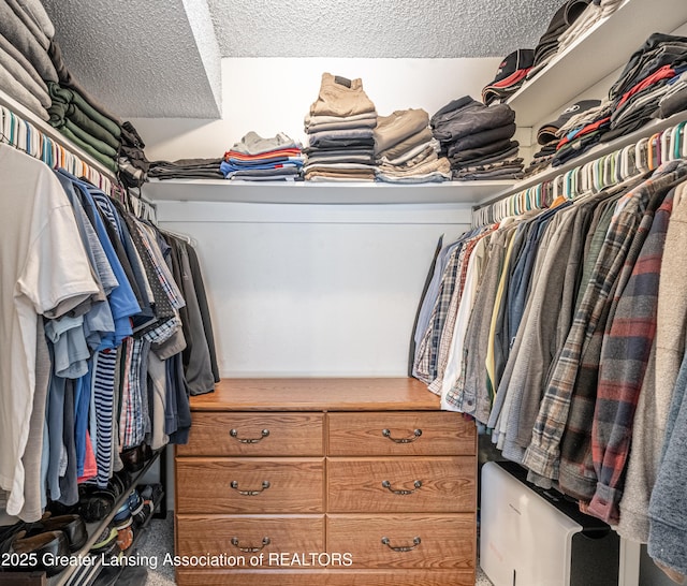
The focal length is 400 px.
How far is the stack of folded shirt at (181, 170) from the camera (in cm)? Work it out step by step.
Edge pixels: (148, 169), (220, 169)
Physical size ~ 31.6 cm
Size in the image = 220 - 148 = 72 px
Depth = focal length * physical size / size in the image = 400 * 31.6 / 72 = 175.6 cm
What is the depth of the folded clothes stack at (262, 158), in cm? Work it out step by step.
Edge pixels: (221, 160), (304, 160)
Physical size ~ 35.2 cm
Size in the image = 304 - 221 = 83 px
Depth = focal length * physical size / size in the image = 400 * 35.2 / 83 = 169.6 cm
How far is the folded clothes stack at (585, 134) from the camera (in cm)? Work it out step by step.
Edge pixels: (611, 102), (552, 166)
Physical size ~ 27.6 cm
Size in the image = sqrt((611 - 552)**2 + (166 - 102)**2) = 87 px
Depth = focal length * physical size / size in the image = 400 * 27.6 / 87 = 126.9 cm
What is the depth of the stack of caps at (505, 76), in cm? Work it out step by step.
Edge pixels: (526, 48), (488, 104)
Physical size ~ 29.5 cm
Size in the image = sqrt((526 - 488)**2 + (104 - 48)**2) = 68 px
Depth = focal length * physical size / size in the image = 400 * 29.5 / 68 = 173.5 cm
